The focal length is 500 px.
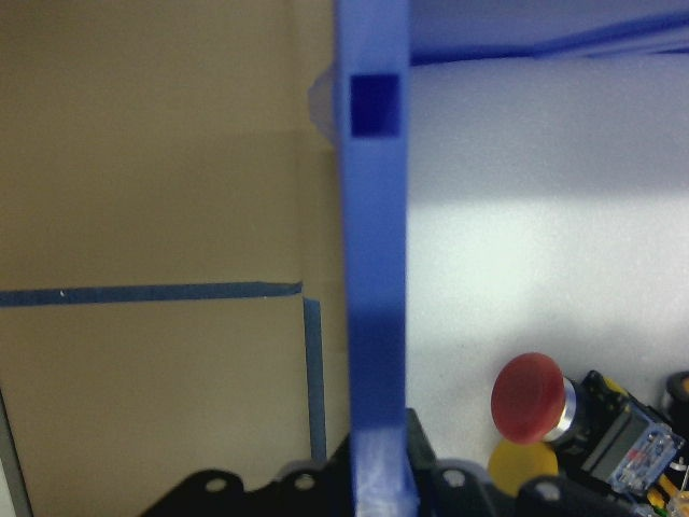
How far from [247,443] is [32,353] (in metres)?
0.14

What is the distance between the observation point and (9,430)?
1.007 ft

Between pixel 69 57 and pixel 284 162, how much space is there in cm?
12.0

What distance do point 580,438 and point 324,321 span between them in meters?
0.15

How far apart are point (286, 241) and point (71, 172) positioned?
0.12 m

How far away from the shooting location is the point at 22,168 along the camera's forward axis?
0.27 metres

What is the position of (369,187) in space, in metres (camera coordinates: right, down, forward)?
(0.004, -0.012, 0.086)

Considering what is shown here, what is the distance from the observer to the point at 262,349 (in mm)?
304

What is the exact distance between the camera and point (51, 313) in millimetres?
290

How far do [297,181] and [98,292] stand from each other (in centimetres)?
13.2

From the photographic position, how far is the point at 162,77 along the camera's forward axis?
0.26 metres

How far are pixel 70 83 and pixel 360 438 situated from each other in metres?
0.25

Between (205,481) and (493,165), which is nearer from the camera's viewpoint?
(205,481)

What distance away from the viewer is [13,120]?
0.26m

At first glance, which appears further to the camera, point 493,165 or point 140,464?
point 140,464

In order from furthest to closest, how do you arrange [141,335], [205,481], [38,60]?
[141,335] > [38,60] > [205,481]

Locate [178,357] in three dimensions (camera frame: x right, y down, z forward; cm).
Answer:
(-10.3, 6.0, 30.2)

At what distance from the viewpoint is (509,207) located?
0.930 ft

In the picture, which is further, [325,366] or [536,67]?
[325,366]

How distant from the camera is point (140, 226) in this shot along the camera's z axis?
0.914 ft

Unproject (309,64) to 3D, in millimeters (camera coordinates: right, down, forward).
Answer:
(-21, -102, 263)

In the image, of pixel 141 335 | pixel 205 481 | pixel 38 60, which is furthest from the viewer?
pixel 141 335

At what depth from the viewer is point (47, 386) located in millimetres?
302
